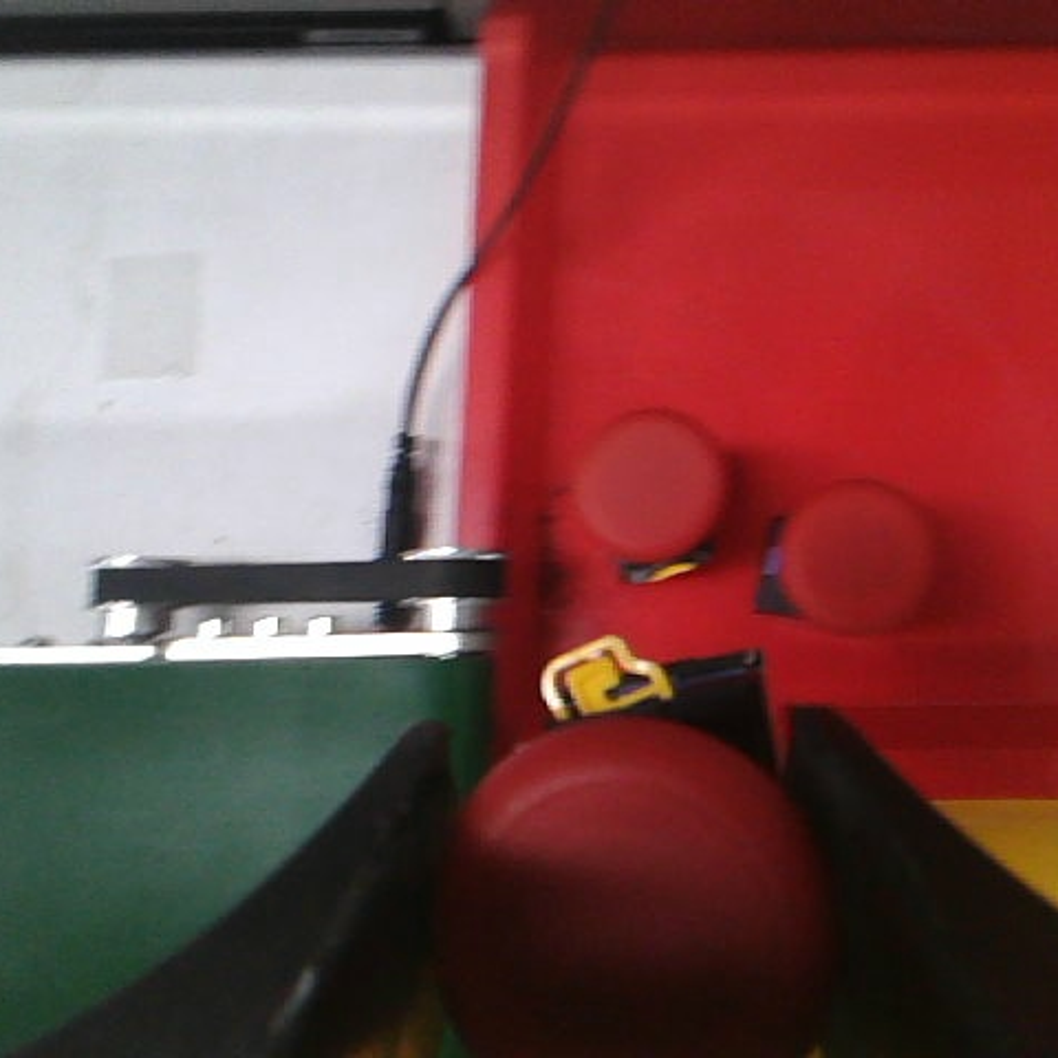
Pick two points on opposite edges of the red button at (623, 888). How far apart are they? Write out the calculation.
True size ~ 3.2 cm
Endpoints: (450, 888), (821, 888)
Apparent size = 821 - 450 = 371 px
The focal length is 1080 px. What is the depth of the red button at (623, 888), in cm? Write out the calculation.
Distance from the camera = focal length * true size / apparent size = 1080 * 3.2 / 371 = 9.3 cm
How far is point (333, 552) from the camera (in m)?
0.341
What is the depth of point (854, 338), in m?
0.344
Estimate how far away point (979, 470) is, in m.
0.336
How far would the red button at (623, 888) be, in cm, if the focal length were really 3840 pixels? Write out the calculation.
Distance from the camera = focal length * true size / apparent size = 3840 * 3.2 / 371 = 33.1 cm
